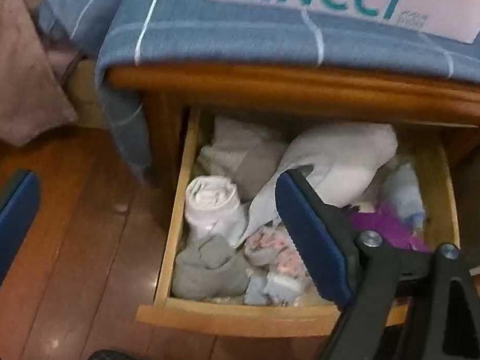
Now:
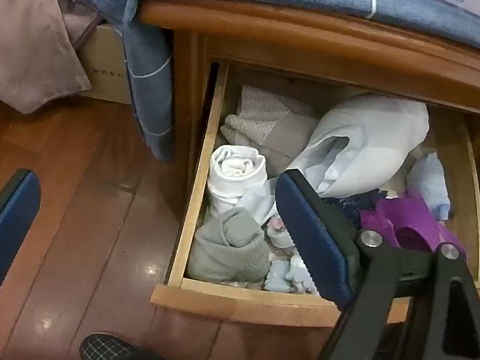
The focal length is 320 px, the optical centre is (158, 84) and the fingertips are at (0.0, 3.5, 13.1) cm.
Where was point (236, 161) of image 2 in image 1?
[209, 192]
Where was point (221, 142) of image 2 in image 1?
[197, 172]
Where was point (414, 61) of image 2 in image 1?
[366, 98]
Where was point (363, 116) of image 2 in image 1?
[328, 142]
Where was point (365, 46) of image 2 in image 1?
[317, 90]
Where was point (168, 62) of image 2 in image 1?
[141, 107]
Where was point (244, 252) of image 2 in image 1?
[220, 273]
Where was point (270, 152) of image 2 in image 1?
[243, 179]
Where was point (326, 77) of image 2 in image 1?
[289, 111]
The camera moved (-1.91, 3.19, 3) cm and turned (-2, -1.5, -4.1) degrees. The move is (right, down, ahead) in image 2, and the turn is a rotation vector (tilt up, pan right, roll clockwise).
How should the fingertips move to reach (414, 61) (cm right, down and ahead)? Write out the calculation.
Same point in image 1: (366, 98)
Lens distortion: too large to triangulate
Depth ≈ 17.4 cm
Right of the camera ≈ 18.3 cm
Down from the camera ≈ -1.7 cm
Offset = (right, down, depth) - fingertips = (18.3, -1.7, 17.4) - (0.0, 3.5, 13.1) = (18.3, -5.2, 4.3) cm
Between the fingers? no
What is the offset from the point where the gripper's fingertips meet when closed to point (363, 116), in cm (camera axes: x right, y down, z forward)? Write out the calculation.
Same point in image 1: (328, 142)
Lens distortion: too large to triangulate
Depth ≈ 26.5 cm
Right of the camera ≈ 20.0 cm
Down from the camera ≈ 3.1 cm
Offset = (right, down, depth) - fingertips = (20.0, 3.1, 26.5) - (0.0, 3.5, 13.1) = (20.0, -0.4, 13.4) cm
Between the fingers? no
